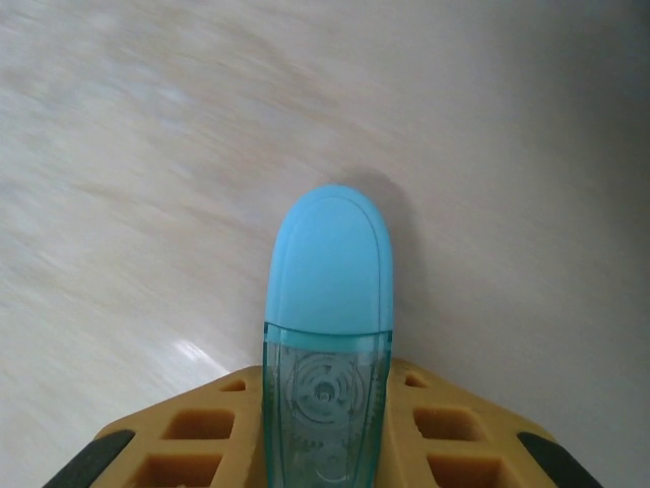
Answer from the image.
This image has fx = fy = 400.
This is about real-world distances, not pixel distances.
Pixel (551, 228) from pixel (320, 458), distance? Tell me briefly. My estimate is 2.8 in.
Pixel (320, 458) is how far from the camera? Tell me briefly. It's roughly 3.1 in from the lens.
How far does pixel (551, 228) lie from the point of view of this shot? Tell me briefly. That's 3.6 in.
how far is it pixel (572, 221) to pixel (415, 62)
Tell me briefly. About 2.1 in, straight-line.
Can you estimate how far pixel (614, 418) is from pixel (423, 64)? Tell me briefly. My estimate is 3.6 in.
How far does pixel (477, 230) lie from the point of view of this shot? Tell me briefly. It's roughly 3.6 in from the lens.
